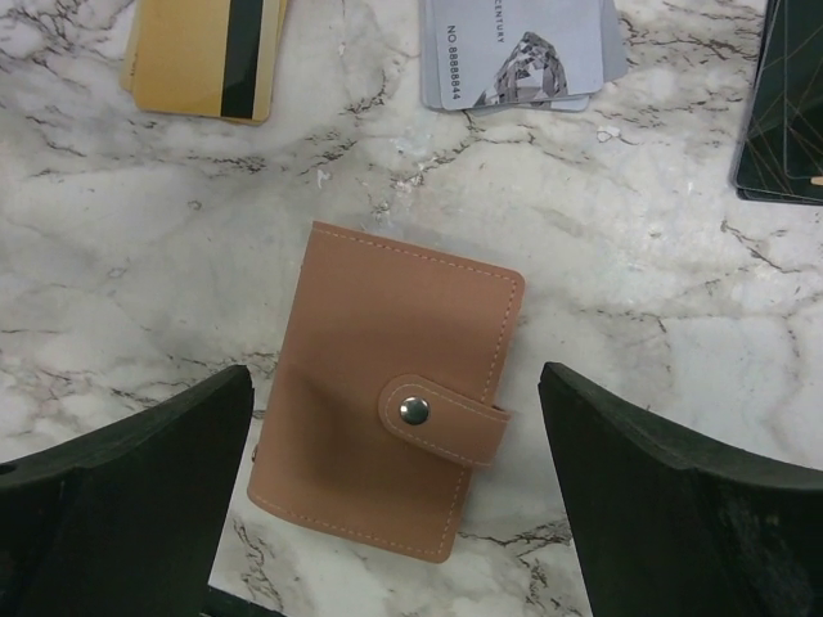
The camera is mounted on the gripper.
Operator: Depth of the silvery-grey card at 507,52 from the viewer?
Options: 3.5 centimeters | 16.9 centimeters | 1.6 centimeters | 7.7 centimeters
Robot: 16.9 centimeters
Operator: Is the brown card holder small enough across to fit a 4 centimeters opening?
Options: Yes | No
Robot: No
